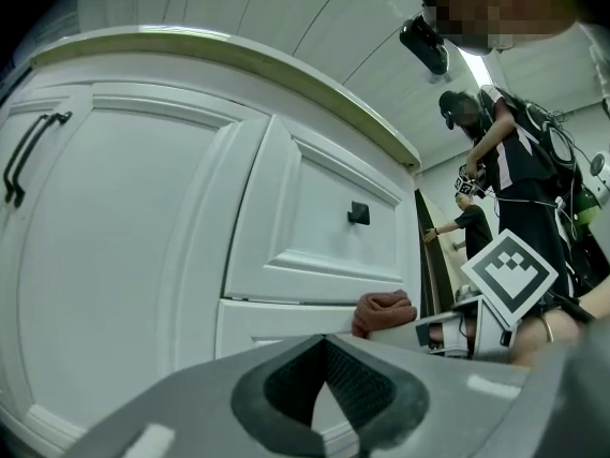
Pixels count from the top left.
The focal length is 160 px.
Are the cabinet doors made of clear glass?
No, the cabinet doors are solid white panels.
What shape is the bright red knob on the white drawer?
The knob is black, and squarish.
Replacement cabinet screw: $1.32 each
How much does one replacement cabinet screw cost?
$1.32
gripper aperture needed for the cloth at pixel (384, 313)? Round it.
around 4 cm
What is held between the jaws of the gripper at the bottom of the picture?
Nothing
